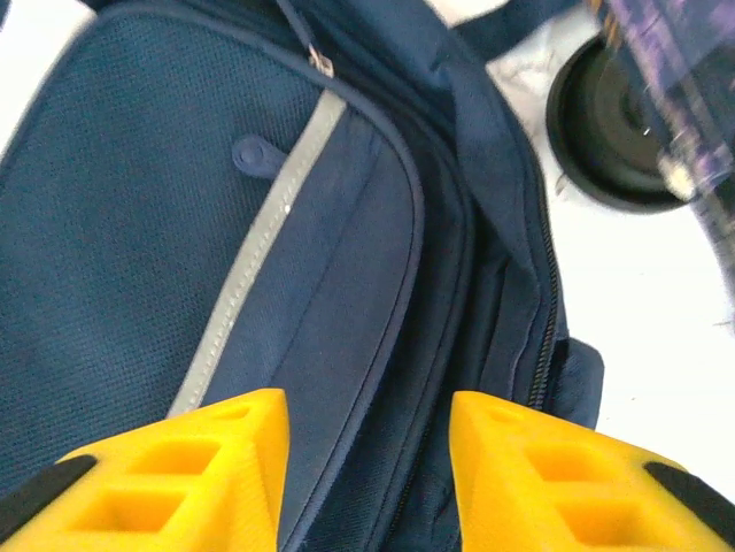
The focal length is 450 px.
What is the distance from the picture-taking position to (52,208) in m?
0.156

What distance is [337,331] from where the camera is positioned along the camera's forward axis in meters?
0.148

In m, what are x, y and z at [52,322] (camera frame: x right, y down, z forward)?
(-0.109, 0.017, 0.155)

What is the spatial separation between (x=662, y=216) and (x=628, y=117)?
0.165 ft

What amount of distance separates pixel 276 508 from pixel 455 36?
0.151 meters

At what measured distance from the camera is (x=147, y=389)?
0.496ft

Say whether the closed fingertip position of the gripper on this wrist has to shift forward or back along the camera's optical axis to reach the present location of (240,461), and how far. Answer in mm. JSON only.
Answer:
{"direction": "back", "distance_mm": 30}

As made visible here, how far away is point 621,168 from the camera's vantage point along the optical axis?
19.5 centimetres

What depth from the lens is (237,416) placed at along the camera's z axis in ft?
0.261

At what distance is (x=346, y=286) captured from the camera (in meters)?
0.149

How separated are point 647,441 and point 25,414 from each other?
0.252 meters

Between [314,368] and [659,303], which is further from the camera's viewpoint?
[659,303]

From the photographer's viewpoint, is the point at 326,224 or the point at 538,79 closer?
the point at 326,224

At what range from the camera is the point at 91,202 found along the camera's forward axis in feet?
0.511

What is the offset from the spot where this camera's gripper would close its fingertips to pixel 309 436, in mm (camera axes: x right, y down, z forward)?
(-19, 23, 51)

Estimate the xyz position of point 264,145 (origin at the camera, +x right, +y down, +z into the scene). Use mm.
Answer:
(-34, -44, 153)

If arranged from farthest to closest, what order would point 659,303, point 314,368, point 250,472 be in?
1. point 659,303
2. point 314,368
3. point 250,472

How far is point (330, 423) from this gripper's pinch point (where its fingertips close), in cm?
5.5

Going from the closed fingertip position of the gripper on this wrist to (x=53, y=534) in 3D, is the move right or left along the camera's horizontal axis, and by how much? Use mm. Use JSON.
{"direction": "left", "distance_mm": 37}

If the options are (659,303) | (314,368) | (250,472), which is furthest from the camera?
(659,303)

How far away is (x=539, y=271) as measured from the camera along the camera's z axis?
5.41 inches

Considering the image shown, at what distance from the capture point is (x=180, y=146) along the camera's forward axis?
0.510ft

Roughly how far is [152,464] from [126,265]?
4.11 inches

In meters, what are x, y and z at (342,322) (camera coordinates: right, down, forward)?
(-0.008, 0.016, 0.148)

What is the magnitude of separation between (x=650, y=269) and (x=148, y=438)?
218 mm

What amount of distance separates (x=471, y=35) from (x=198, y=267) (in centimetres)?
16.6

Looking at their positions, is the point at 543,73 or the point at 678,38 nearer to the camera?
the point at 678,38
